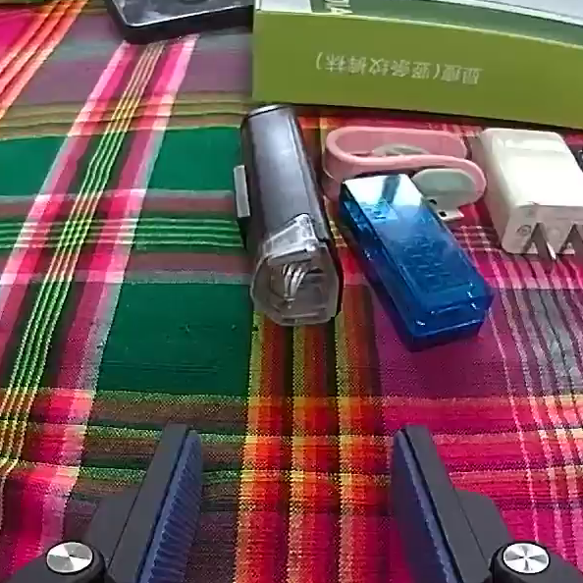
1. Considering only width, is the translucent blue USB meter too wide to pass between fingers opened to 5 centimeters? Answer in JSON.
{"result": false}
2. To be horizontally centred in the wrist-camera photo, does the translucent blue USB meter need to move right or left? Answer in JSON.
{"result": "left"}
